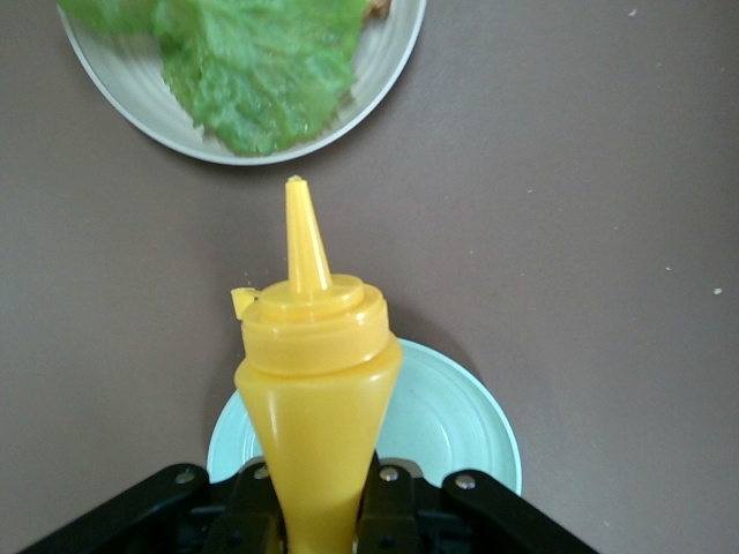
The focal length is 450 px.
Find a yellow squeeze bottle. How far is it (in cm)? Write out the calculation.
Location: (316, 374)
Opposite edges: (238, 367), (399, 363)
Span in the image = √((399 − 238)² + (367 − 363)²) = 161 px
True span ≈ 3.8 cm
Distance = focal length × true span ÷ span in the image = 450 × 3.8 ÷ 161 = 10.6 cm
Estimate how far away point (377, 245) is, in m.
0.283
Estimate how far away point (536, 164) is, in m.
0.273
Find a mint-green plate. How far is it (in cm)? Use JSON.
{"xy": [445, 424], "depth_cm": 29.2}
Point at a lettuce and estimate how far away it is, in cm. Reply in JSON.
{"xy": [260, 69], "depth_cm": 23.2}
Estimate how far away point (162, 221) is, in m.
0.284
